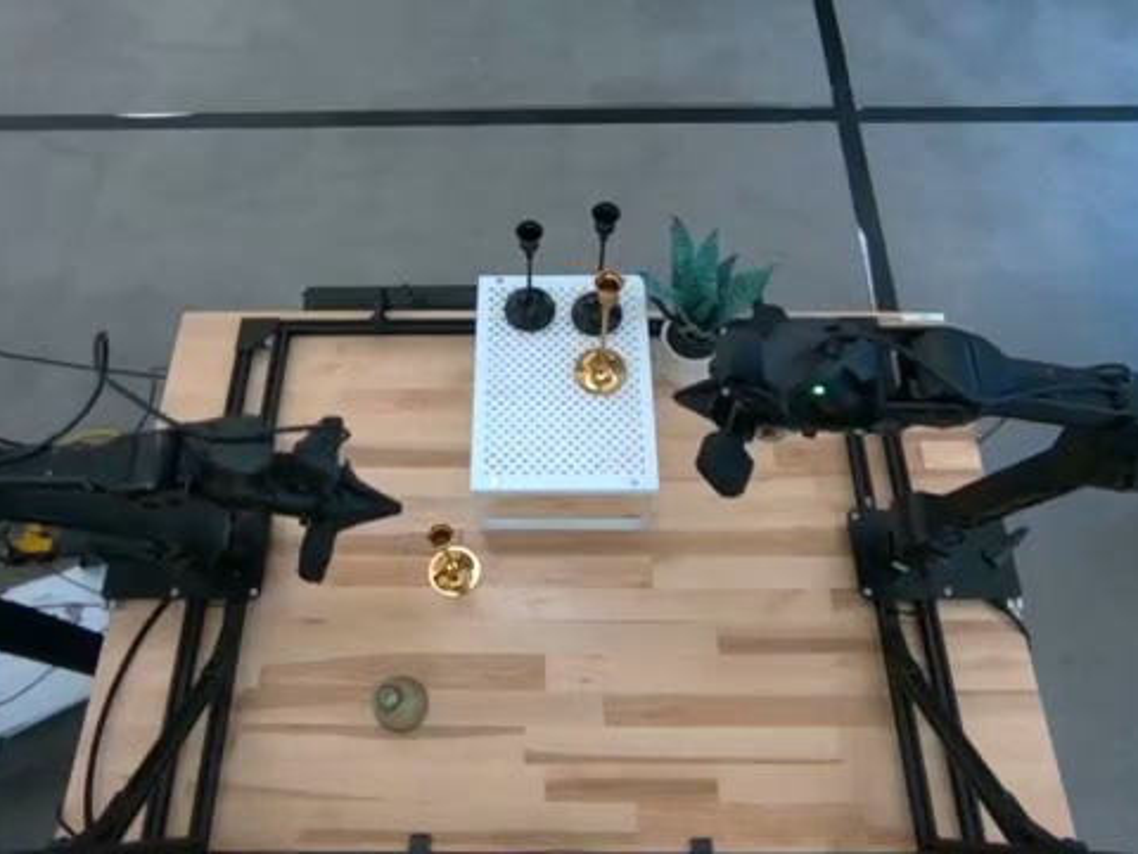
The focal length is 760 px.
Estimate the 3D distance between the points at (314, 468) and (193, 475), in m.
0.108
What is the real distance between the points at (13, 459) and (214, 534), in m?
0.227
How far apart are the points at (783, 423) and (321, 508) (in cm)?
46.3
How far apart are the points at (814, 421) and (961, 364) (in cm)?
12.1
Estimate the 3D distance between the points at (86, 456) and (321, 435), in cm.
22.7
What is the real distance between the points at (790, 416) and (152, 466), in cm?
61.4
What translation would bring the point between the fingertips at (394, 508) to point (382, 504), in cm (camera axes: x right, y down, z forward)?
-1.1, -0.6, -1.0
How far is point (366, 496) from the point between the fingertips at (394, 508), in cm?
3.3
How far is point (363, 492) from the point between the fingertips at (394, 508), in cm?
3.8
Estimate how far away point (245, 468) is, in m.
0.776
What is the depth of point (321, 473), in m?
0.822
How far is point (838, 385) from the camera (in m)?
0.575
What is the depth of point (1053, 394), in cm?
60.2
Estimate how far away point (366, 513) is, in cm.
80.9
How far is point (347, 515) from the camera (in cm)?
80.9
